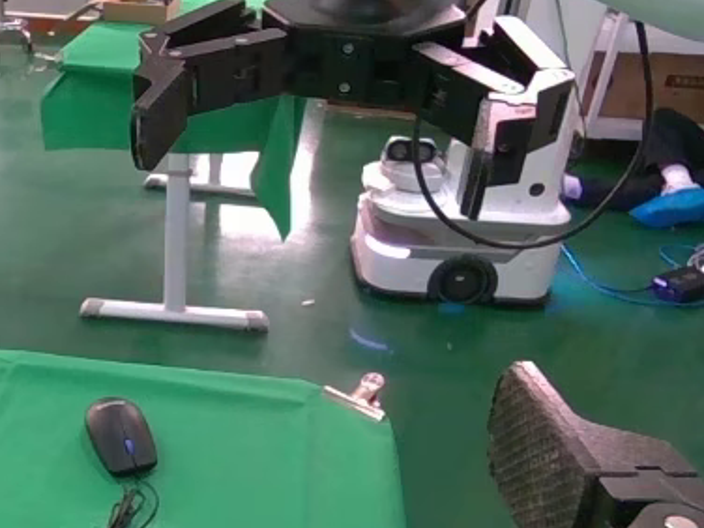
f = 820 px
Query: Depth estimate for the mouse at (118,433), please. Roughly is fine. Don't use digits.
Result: Seventy-seven centimetres.
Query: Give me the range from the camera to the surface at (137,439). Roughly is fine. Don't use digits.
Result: Seventy-seven centimetres.
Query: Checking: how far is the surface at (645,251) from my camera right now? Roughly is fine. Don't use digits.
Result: Three hundred ten centimetres.
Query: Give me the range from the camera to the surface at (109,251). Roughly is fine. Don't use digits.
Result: Two hundred sixty-eight centimetres.
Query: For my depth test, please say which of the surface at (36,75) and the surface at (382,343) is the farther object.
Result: The surface at (36,75).
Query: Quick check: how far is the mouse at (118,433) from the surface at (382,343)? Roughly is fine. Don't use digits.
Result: One hundred sixty-four centimetres.
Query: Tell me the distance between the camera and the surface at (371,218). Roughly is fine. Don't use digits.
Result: Two hundred fifty-three centimetres.
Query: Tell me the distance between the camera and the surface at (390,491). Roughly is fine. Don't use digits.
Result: Eighty centimetres.
